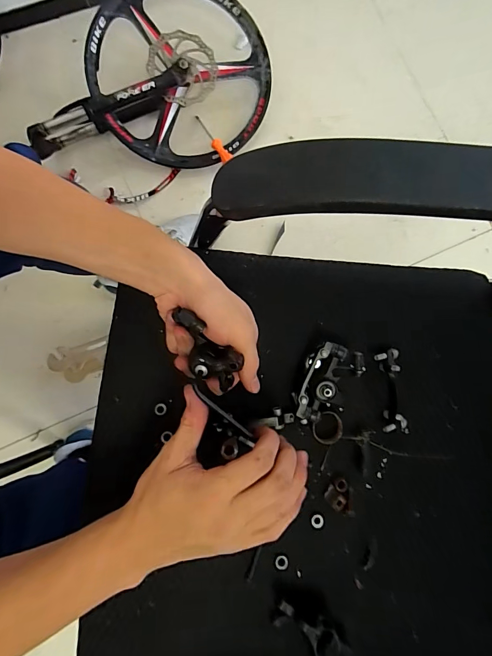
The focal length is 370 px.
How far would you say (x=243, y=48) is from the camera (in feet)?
2.774

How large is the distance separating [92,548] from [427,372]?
0.353 metres

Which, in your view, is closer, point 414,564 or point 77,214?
point 77,214

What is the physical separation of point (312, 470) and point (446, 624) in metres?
0.197

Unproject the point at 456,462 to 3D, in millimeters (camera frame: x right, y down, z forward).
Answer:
(229, 140, 427)

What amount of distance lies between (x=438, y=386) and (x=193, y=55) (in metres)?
0.798

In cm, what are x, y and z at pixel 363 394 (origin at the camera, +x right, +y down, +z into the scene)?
(12.8, 6.7, 41.6)

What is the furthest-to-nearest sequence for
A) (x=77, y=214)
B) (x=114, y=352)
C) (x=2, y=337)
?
(x=2, y=337) > (x=114, y=352) > (x=77, y=214)

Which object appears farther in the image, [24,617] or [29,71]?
[29,71]

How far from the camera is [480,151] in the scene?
0.692 ft

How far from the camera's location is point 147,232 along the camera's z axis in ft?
0.952

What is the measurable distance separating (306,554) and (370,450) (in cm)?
11.9

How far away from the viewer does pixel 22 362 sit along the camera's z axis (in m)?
0.820

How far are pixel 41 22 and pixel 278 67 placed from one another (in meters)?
0.659

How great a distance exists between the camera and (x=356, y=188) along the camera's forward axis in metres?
0.207

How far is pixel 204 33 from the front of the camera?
81.6 cm

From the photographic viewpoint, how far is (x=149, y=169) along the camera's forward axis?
2.775 feet

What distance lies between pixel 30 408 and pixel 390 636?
29.05 inches

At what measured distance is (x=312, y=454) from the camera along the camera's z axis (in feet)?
1.355

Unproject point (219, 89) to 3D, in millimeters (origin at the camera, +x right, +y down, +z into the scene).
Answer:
(-64, -572, 799)

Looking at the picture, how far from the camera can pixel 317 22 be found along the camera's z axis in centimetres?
92.8

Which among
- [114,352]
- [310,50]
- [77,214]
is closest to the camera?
[77,214]

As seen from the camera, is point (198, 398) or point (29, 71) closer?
point (198, 398)
